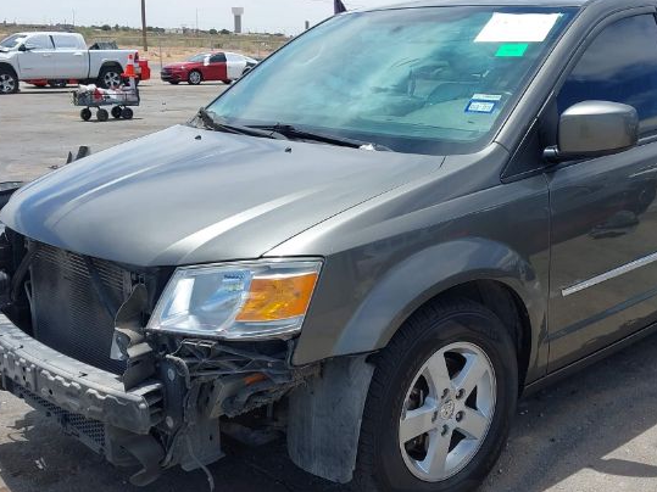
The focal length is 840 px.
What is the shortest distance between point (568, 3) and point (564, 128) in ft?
2.54

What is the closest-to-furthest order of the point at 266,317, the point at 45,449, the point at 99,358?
the point at 266,317
the point at 99,358
the point at 45,449

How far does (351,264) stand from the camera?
256 cm

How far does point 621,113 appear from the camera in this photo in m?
3.01

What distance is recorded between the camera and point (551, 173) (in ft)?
10.3

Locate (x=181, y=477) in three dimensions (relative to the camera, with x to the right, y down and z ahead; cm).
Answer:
(-57, 91, 336)

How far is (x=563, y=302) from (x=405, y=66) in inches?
47.2

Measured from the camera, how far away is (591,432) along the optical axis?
359 centimetres

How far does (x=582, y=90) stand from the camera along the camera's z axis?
130 inches

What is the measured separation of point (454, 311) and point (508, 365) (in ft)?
1.36

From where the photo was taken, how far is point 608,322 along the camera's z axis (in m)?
3.58

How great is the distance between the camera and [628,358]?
4421 mm

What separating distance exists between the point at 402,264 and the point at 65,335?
1285mm

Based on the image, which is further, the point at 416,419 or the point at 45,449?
the point at 45,449

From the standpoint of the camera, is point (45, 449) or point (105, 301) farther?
point (45, 449)

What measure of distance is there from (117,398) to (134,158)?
1.28 metres

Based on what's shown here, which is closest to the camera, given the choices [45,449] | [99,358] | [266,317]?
[266,317]

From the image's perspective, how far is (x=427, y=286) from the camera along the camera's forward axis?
270 cm

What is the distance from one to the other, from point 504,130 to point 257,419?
4.44 ft

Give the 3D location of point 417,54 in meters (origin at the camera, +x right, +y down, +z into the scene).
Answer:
(0.39, -0.83, 3.60)

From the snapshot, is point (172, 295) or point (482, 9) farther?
point (482, 9)

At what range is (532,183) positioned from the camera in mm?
3075

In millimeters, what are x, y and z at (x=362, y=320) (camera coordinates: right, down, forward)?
(106, 230, 2573)
